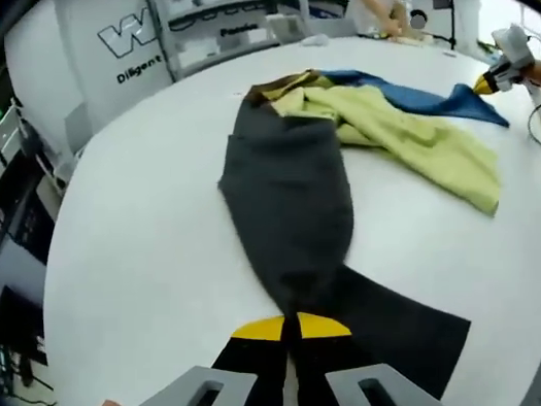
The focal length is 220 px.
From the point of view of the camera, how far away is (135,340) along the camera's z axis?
124 mm

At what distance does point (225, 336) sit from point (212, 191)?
0.139m

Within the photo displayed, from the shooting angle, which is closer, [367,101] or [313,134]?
[313,134]

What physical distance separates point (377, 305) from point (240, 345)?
8.2cm

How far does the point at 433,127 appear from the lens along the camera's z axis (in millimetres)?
179

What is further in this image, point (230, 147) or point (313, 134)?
point (230, 147)

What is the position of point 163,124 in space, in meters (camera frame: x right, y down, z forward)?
(-0.233, -0.171, 0.413)

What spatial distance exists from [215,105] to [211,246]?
328mm

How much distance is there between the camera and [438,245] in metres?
0.125

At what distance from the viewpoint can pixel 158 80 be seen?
1.947 m

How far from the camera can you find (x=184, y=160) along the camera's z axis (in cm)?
27.5

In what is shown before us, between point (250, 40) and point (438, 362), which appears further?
point (250, 40)

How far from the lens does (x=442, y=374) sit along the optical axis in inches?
2.41

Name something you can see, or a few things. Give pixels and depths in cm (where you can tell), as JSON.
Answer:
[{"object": "crumpled pale yellow panel", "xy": [408, 139], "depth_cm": 18.8}, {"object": "person", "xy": [377, 0]}, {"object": "long dark grey panel", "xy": [290, 201], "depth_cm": 16.8}, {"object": "smooth white round table", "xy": [130, 268], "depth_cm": 17.3}]

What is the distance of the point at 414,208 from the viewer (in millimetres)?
151

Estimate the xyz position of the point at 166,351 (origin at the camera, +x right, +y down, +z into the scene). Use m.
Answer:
(-0.077, 0.103, 0.116)

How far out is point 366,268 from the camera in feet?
0.428

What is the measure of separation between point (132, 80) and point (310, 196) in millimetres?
2605
